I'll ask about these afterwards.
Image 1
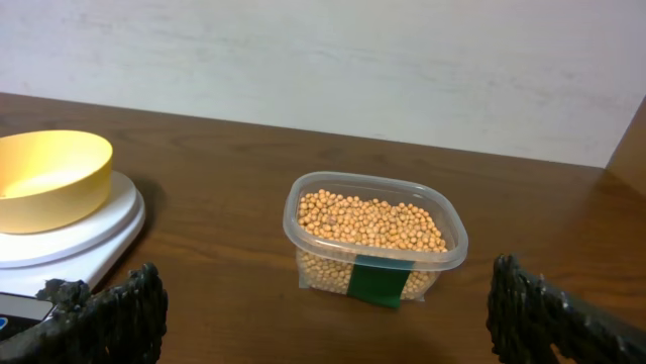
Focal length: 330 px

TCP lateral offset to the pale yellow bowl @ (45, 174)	Left: 11in
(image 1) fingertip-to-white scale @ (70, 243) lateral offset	Left: 8in
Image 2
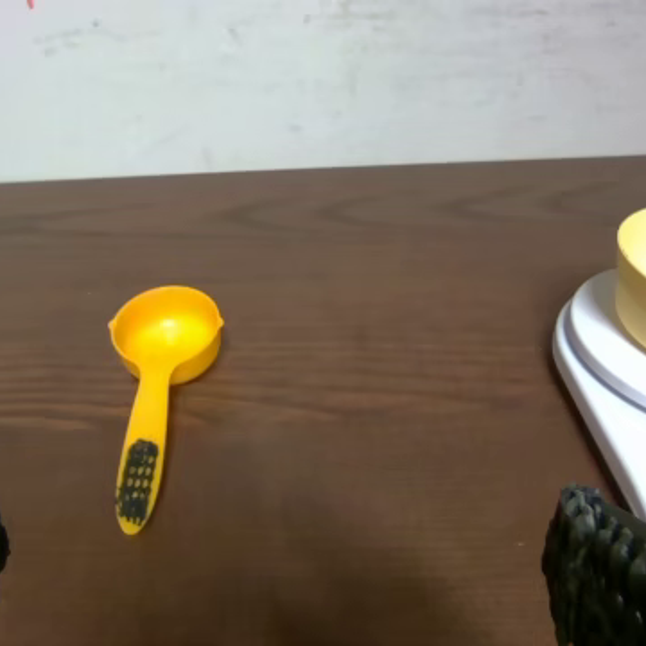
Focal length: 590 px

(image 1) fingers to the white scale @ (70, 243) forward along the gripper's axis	6in
